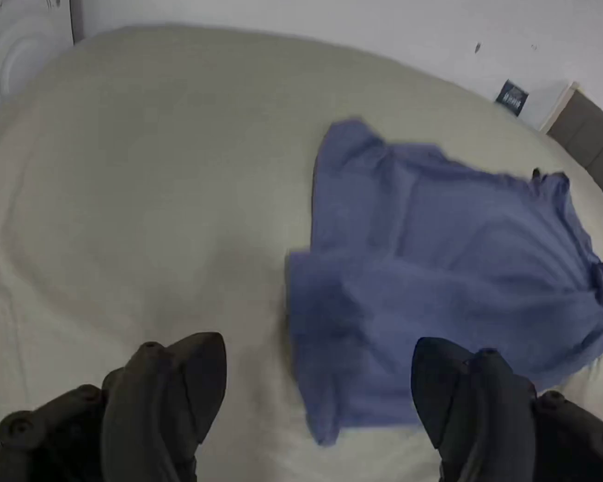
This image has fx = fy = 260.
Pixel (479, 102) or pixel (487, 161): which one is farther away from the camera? Pixel (479, 102) lies farther out.
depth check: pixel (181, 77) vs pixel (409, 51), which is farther Pixel (409, 51) is the more distant one.
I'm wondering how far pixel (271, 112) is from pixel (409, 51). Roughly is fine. Roughly 0.78m.
